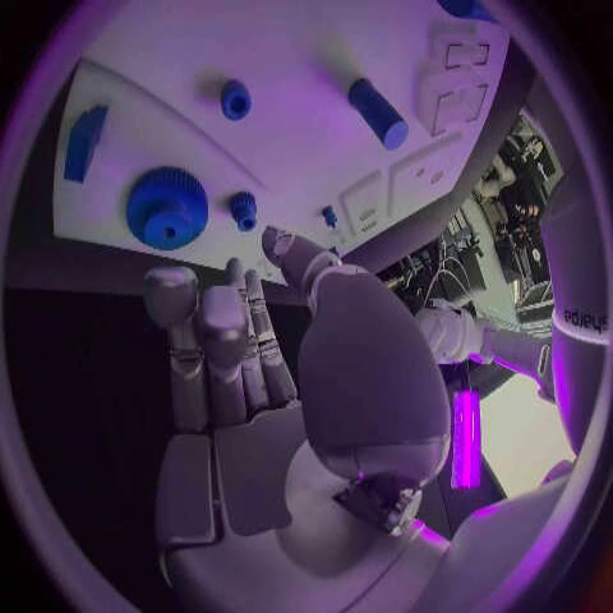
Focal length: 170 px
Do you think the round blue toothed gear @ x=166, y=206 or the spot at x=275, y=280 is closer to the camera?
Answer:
round blue toothed gear @ x=166, y=206
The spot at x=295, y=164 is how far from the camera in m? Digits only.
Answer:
0.114
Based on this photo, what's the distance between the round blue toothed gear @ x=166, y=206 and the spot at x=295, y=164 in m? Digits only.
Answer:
0.094
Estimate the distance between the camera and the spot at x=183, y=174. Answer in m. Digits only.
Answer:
0.083
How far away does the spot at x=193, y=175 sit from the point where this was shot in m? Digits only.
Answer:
0.090
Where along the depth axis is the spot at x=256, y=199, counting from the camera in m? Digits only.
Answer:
0.138
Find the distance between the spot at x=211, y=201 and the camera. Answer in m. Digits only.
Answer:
0.116
